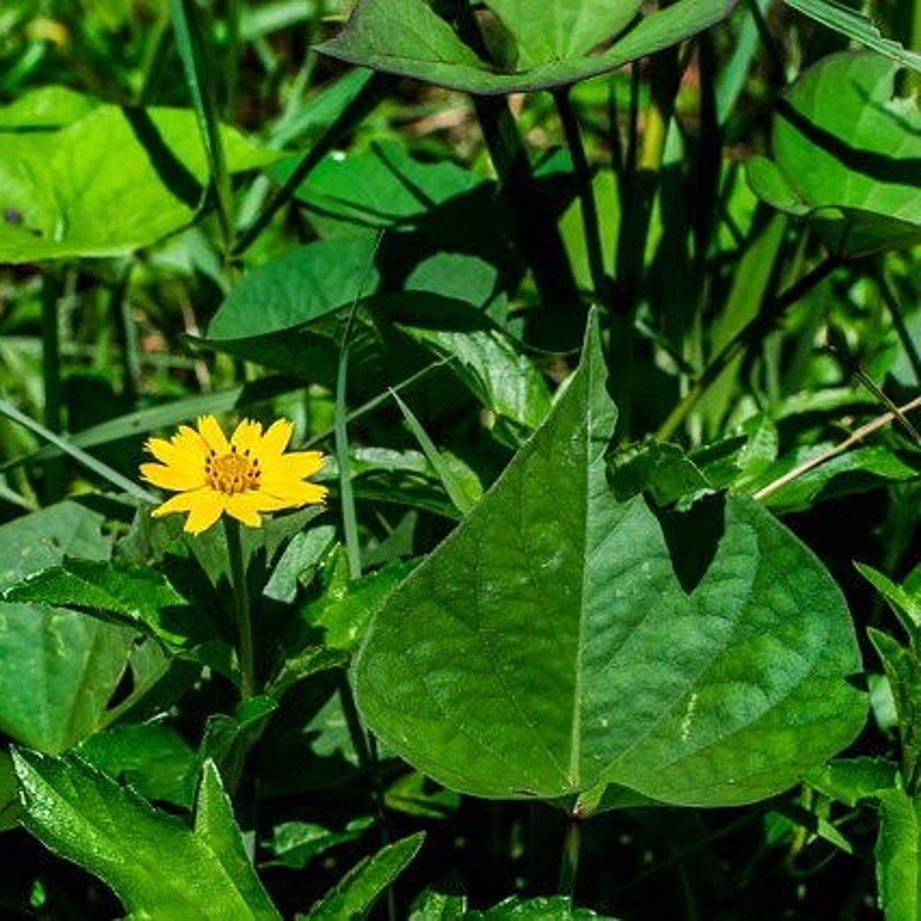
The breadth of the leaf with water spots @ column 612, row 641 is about 2 inches.
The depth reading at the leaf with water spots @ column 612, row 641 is 11 inches.
